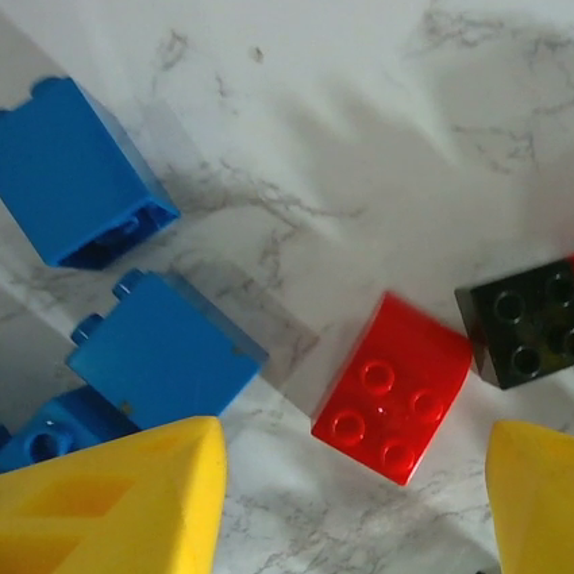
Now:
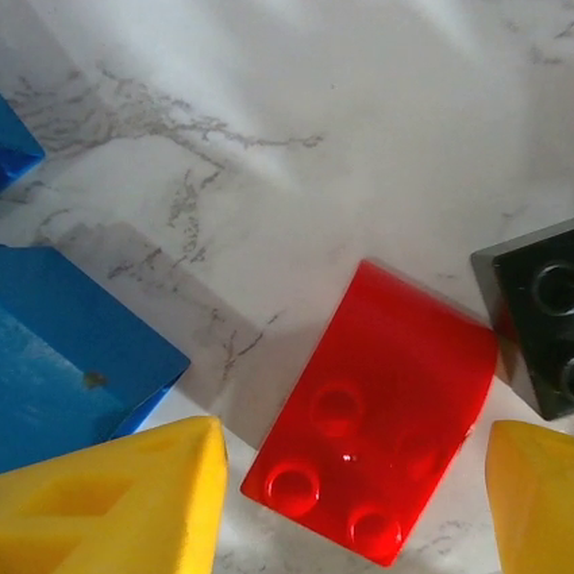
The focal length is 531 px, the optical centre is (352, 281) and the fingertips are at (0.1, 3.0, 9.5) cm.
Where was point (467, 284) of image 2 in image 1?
[452, 308]
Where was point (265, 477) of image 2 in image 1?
[330, 421]
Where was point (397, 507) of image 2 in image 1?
[412, 442]
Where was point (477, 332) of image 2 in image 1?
[459, 339]
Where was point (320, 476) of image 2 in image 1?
[365, 421]
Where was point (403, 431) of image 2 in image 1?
[415, 394]
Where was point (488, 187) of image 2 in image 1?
[465, 246]
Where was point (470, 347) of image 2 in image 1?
[455, 345]
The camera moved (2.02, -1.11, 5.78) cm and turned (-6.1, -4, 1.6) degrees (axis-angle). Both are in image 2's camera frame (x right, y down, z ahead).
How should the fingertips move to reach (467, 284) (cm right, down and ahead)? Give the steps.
In image 1: (452, 308)
Lens distortion: small
With the camera's turn undone = (452, 308) rotated by (6.1, 4, -1.6) degrees = (491, 248)
Parallax in y = 248 - 284 = -36 px
Pixels from centre = 248 - 281 = -33 px
Depth = (focal length × move down - pixels from centre × move ahead) / parallax = (531 × (-1.11) - (-33) × 5.78) / (-36) = (-589.41 - (-190.74)) / (-36) = -398.67 / (-36) = 11.1 cm
Right of the camera = (x - centre x) × depth / focal length = (467 - 352) × 11.1 / 531 = 2.4 cm
Down from the camera = (y - centre y) × depth / focal length = (284 - 281) × 11.1 / 531 = 0.1 cm
From the fingertips = (right, down, depth) - fingertips = (2.4, 0.1, 11.1) - (0.1, 3.0, 9.5) = (2.3, -2.9, 1.6) cm
Would closing now pinch that exact spot? no
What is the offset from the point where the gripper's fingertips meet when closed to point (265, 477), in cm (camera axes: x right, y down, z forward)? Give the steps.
In image 1: (330, 421)
Lens distortion: small
With the camera's turn undone = (330, 421) rotated by (6.1, 4, -1.6) degrees = (370, 362)
Parallax in y = 362 - 477 = -115 px
Pixels from centre = 362 - 281 = 81 px
Depth = (focal length × move down - pixels from centre × move ahead) / parallax = (531 × (-1.11) - 81 × 5.78) / (-115) = (-589.41 - 468.18) / (-115) = -1057.59 / (-115) = 9.2 cm
Right of the camera = (x - centre x) × depth / focal length = (265 - 352) × 9.2 / 531 = -1.5 cm
Down from the camera = (y - centre y) × depth / focal length = (477 - 281) × 9.2 / 531 = 3.4 cm
From the fingertips = (right, down, depth) - fingertips = (-1.5, 3.4, 9.2) - (0.1, 3.0, 9.5) = (-1.6, 0.4, -0.3) cm
Would closing now pinch that exact spot? yes
